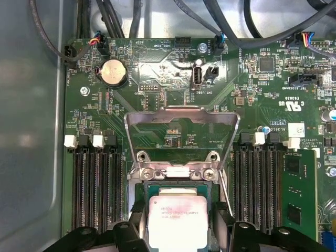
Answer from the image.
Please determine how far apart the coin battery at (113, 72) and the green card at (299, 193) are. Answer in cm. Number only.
15.8
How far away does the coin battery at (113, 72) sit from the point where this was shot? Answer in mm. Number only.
161
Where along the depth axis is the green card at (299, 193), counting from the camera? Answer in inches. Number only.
5.5
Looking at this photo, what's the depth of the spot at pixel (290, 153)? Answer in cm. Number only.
14.7
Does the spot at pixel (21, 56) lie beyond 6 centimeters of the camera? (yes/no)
Yes.
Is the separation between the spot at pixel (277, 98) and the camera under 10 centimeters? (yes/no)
No.
